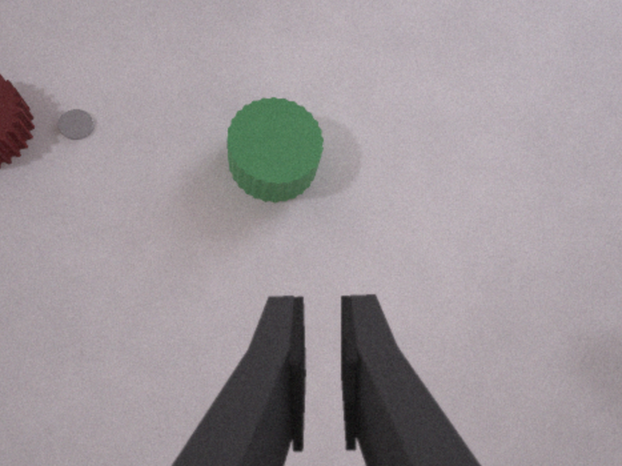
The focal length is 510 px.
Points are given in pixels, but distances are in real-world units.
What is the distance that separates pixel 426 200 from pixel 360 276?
0.215 feet

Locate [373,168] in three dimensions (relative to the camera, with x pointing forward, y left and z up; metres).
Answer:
(0.316, -0.039, 0.039)

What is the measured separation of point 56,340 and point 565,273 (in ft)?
0.951

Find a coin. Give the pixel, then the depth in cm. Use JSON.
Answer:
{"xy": [76, 124], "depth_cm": 29.8}

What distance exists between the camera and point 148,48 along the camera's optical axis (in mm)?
322

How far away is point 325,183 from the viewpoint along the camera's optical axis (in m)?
0.308

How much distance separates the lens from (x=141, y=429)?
0.253m

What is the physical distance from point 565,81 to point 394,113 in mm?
130

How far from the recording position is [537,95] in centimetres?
35.0

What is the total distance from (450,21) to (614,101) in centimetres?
12.8

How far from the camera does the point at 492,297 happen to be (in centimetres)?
29.8

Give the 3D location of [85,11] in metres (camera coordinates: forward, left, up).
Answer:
(0.325, 0.138, 0.136)

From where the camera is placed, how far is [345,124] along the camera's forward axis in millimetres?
323

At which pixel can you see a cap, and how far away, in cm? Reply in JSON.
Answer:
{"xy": [273, 149], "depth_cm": 28.1}

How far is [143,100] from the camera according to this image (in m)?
0.311

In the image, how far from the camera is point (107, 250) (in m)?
0.279
